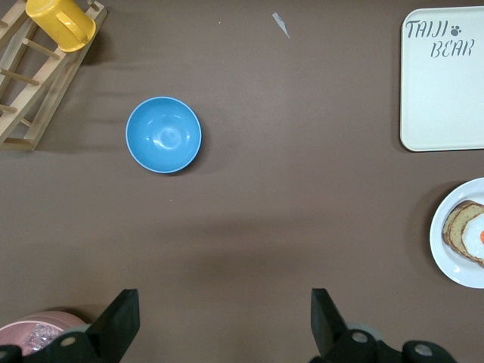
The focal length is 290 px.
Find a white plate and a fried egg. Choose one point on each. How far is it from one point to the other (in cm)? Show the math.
White plate: at (463, 270), depth: about 58.3 cm
Fried egg: at (473, 236), depth: about 56.7 cm
Gap across the image: about 7.2 cm
Depth gap = 58.3 - 56.7 = 1.6 cm
Straight-line distance = sqrt(gap across the image^2 + depth gap^2) = sqrt(7.2^2 + 1.6^2) = 7.4 cm
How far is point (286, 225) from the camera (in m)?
0.590
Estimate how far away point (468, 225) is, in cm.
56.6
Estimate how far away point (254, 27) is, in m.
0.550
